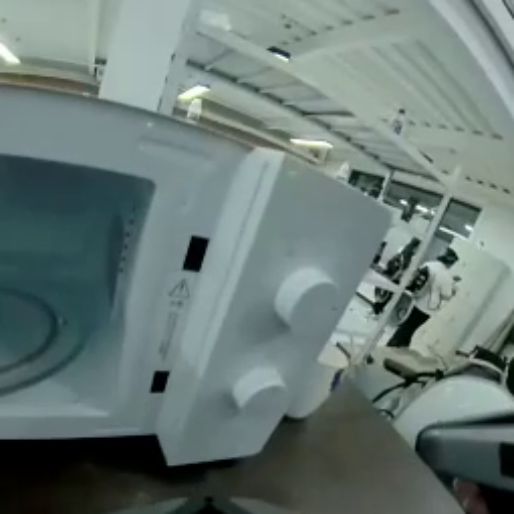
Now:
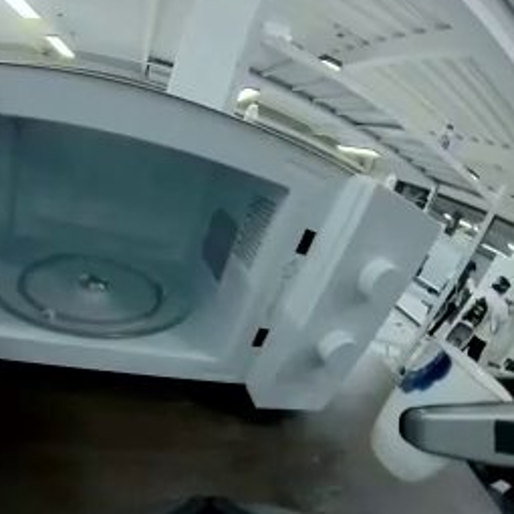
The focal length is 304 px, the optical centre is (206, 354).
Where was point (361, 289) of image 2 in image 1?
[279, 313]
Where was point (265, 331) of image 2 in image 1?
[163, 374]
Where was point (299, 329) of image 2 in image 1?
[201, 371]
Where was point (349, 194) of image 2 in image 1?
[245, 184]
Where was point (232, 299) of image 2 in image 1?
[118, 335]
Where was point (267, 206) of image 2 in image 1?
[140, 213]
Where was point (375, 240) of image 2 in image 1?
[292, 244]
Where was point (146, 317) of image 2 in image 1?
[28, 361]
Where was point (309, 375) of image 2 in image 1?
[225, 425]
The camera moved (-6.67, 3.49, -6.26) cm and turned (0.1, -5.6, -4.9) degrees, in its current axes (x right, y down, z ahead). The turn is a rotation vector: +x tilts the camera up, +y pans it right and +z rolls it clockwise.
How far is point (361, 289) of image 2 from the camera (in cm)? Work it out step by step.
Same point in image 1: (279, 313)
Lens distortion: too large to triangulate
Depth by eye ≈ 23.3 cm
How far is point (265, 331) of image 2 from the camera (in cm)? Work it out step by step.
Same point in image 1: (163, 374)
Lens distortion: small
Corrected for the turn = (163, 374) rotated by (-0.1, 5.6, 4.9) degrees = (191, 372)
Shift in x = 191 − 265 = -74 px
Pixels from centre = 191 − 206 = -15 px
Depth = (focal length × move right − pixels from centre × move ahead) / shift = (304 × (-6.67) − (-15) × (-6.26)) / (-74) = (-2027.68 − 93.9) / (-74) = -2121.58 / (-74) = 28.7 cm
